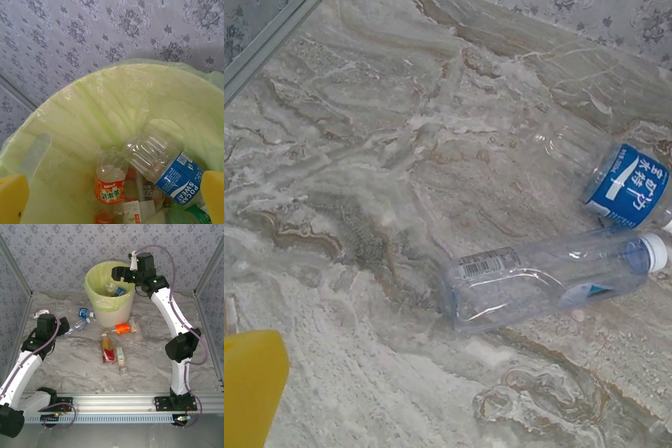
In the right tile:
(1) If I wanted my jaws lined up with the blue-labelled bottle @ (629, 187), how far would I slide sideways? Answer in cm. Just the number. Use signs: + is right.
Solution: +11.7
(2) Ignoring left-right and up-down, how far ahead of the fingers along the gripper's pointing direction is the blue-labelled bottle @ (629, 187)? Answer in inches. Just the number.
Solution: 9.2
